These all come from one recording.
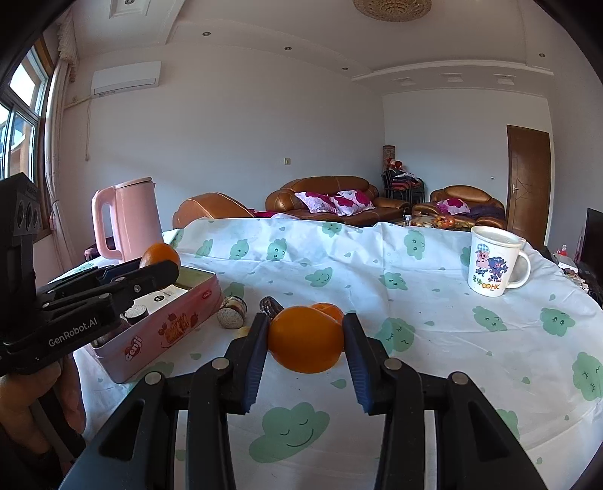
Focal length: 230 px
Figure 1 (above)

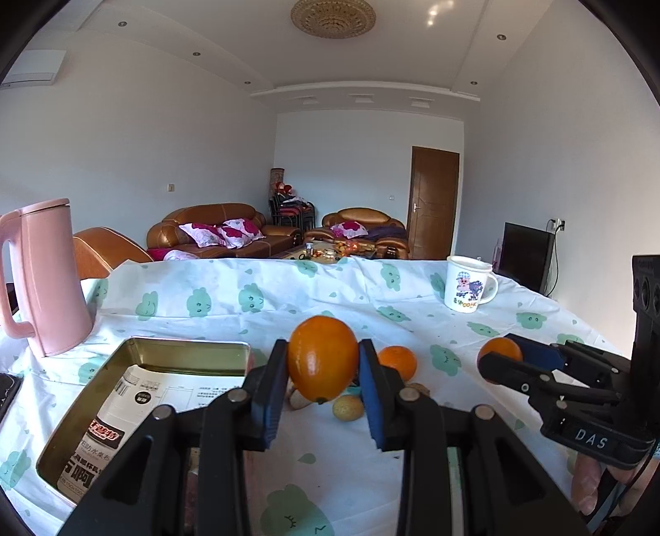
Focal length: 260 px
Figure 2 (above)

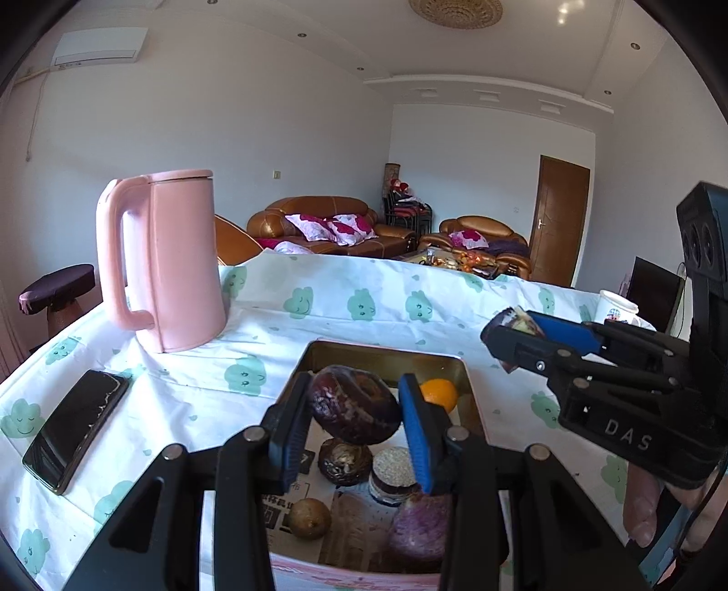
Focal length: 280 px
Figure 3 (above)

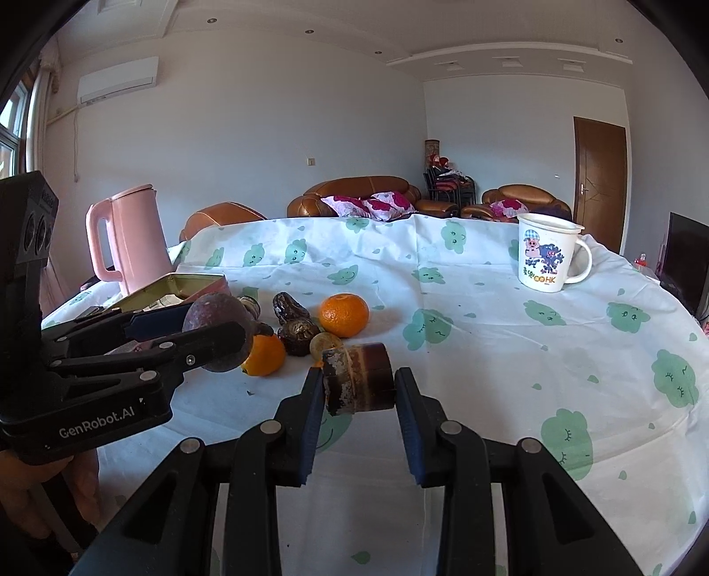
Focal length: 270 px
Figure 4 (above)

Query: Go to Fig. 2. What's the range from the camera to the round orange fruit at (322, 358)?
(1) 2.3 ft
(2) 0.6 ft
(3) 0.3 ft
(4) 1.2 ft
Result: (3) 0.3 ft
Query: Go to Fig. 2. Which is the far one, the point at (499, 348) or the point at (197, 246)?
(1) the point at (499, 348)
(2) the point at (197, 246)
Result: (2) the point at (197, 246)
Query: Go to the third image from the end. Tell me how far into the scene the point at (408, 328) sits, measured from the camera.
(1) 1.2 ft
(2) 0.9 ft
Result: (1) 1.2 ft
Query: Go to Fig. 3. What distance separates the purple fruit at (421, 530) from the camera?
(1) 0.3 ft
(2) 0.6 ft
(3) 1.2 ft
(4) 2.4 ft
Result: (1) 0.3 ft
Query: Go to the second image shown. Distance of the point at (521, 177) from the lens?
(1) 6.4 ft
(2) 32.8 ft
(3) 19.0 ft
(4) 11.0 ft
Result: (1) 6.4 ft
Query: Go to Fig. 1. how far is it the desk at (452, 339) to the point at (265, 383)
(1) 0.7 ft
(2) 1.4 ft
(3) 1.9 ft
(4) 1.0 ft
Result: (1) 0.7 ft
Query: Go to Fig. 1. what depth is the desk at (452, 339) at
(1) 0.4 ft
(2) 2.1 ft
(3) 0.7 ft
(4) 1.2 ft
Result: (3) 0.7 ft
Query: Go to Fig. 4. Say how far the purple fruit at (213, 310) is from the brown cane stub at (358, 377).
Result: 0.3 ft
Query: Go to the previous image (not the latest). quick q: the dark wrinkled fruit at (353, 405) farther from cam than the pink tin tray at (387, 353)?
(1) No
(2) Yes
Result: (1) No
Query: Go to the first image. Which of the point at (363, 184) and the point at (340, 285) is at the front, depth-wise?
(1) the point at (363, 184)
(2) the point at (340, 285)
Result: (2) the point at (340, 285)
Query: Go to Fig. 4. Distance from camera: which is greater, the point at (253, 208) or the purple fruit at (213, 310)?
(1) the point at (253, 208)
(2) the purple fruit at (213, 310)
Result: (1) the point at (253, 208)
